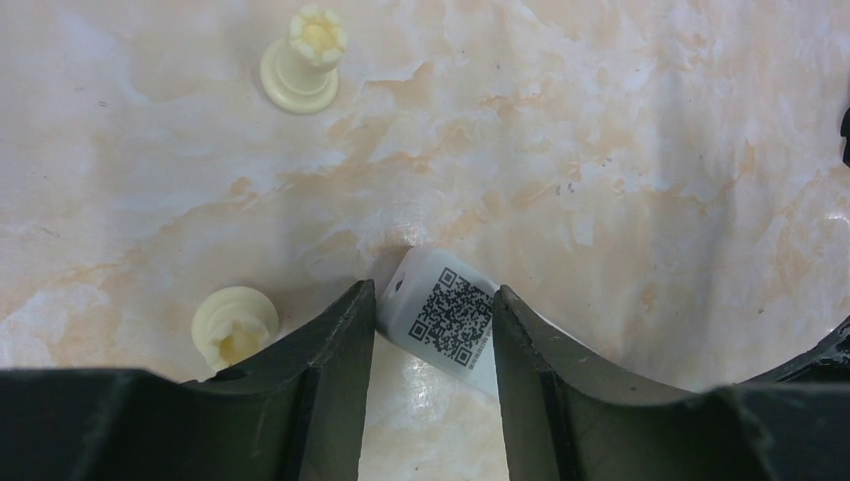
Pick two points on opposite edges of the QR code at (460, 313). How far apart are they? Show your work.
True size: about 2.5 cm
Opposite edges: (439, 352), (475, 287)
Size in the image = sqrt((475 - 439)^2 + (352 - 287)^2) = 74 px
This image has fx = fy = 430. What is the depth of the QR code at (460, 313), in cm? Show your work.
Distance = focal length * true size / size in the image = 430 * 2.5 / 74 = 14.5 cm
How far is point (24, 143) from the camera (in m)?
0.114
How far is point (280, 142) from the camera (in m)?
0.142
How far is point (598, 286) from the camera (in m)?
0.201
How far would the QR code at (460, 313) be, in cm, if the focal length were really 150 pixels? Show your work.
Distance = focal length * true size / size in the image = 150 * 2.5 / 74 = 5.1 cm
